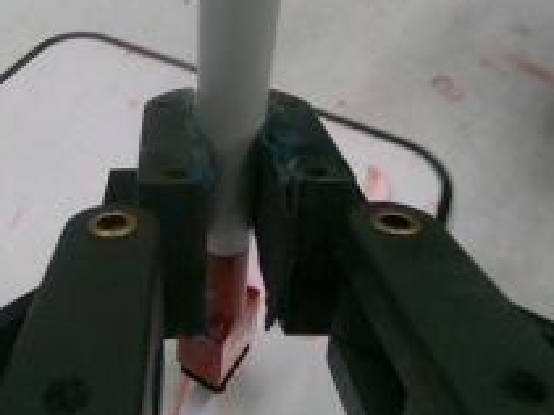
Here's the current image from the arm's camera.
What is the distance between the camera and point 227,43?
8.4 cm
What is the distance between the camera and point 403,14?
27.0 cm
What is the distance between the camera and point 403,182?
19.1 cm
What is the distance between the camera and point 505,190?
20.2 cm
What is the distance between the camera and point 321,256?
8.5 cm
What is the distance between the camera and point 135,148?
18.3 cm
